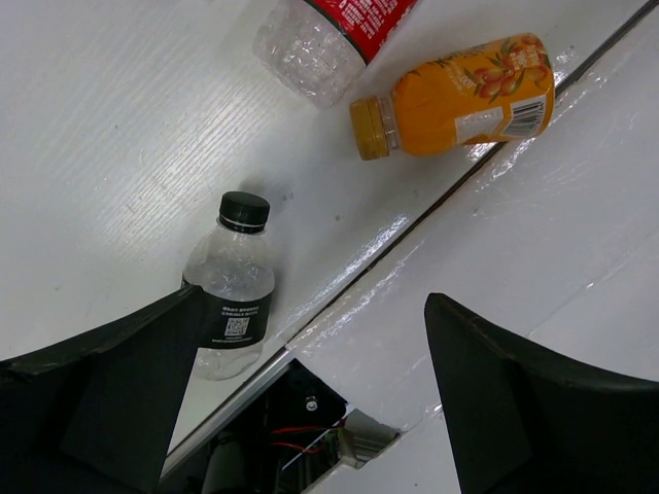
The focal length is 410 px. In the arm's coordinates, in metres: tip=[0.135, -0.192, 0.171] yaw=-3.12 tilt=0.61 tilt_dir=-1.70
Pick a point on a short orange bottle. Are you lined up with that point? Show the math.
Short orange bottle: pixel (486, 93)
Spot straight below the gripper: (299, 212)
Error right in the picture ~ 0.105 m
Error up in the picture ~ 0.080 m
Picture right, in the arm's axes = (cos(yaw), sin(yaw)) = (cos(-3.12), sin(-3.12)) = (-1.000, -0.022)
Picture up, in the arm's axes = (-sin(yaw), cos(yaw)) = (0.022, -1.000)
Move = error right * picture right + error up * picture up = 0.105 * (-1.000, -0.022) + 0.080 * (0.022, -1.000) = (-0.103, -0.082) m
New position = tip + move = (0.135, -0.192) + (-0.103, -0.082) = (0.032, -0.274) m
Length of the move = sqrt((-0.103)**2 + (-0.082)**2) = 0.132 m
Lined up (within 0.02 m)? 0.132 >= 0.02, so no
